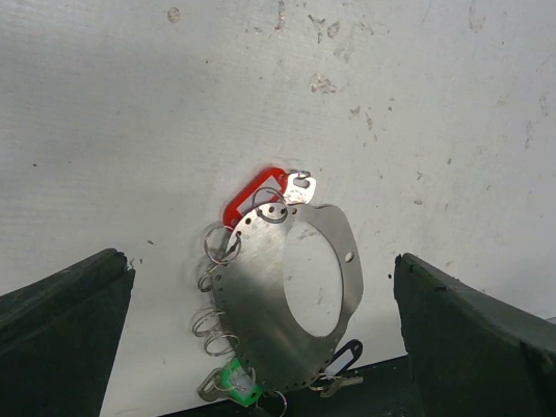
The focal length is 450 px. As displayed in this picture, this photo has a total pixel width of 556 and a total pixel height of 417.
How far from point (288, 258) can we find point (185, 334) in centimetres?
8.4

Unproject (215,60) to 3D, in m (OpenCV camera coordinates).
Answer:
(-0.032, -0.076, 0.232)

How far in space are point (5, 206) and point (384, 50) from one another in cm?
23.8

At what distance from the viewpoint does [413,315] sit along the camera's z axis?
0.422 ft

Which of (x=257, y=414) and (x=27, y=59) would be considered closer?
(x=27, y=59)

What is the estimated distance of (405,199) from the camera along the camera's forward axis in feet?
1.18

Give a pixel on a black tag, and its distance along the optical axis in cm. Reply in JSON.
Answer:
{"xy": [343, 362], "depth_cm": 38.6}

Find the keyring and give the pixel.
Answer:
[253,308]

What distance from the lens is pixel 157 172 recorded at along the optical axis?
0.23 m

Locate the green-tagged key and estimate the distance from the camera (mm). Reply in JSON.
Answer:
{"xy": [240, 382], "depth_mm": 318}

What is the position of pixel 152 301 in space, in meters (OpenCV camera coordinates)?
(-0.072, 0.053, 0.258)

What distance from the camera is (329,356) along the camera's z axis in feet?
1.21

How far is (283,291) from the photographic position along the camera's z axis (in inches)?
12.41

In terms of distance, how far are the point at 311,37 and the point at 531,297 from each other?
0.49 m

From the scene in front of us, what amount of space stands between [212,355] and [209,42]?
0.637 ft

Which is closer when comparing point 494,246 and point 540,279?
point 494,246

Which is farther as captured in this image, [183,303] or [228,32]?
[183,303]

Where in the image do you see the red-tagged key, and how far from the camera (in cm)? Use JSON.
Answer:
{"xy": [256, 192], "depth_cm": 27.4}

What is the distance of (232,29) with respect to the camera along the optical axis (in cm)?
23.2

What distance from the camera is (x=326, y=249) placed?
32.7 centimetres

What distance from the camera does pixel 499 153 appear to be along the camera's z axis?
419 millimetres
